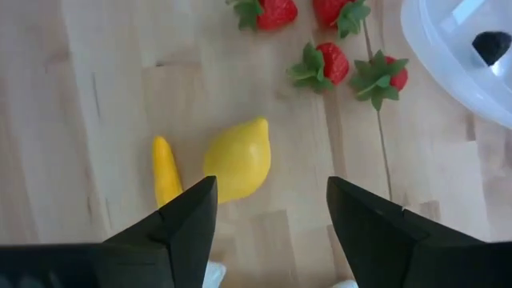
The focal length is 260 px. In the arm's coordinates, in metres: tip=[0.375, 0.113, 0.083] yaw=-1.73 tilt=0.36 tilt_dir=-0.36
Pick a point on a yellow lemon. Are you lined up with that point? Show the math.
Yellow lemon: pixel (238, 167)
Where the gripper would land: (264, 171)
Offset right in the picture ≈ -0.018 m
Offset up in the picture ≈ 0.003 m
Picture right, in the arm's axes = (cos(yaw), sin(yaw)) = (cos(-1.73), sin(-1.73)) = (-0.159, -0.987)
Picture up, in the arm's axes = (-sin(yaw), cos(yaw)) = (0.987, -0.159)
Move = offset right × picture right + offset up × picture up = -0.018 × (-0.159, -0.987) + 0.003 × (0.987, -0.159) = (0.006, 0.017) m
Target = tip + move = (0.375, 0.113) + (0.006, 0.017) = (0.381, 0.130) m
Distance to move = √(0.006² + 0.017²) = 0.018 m
Lined up (within 0.02 m)? 0.018 < 0.02, so yes
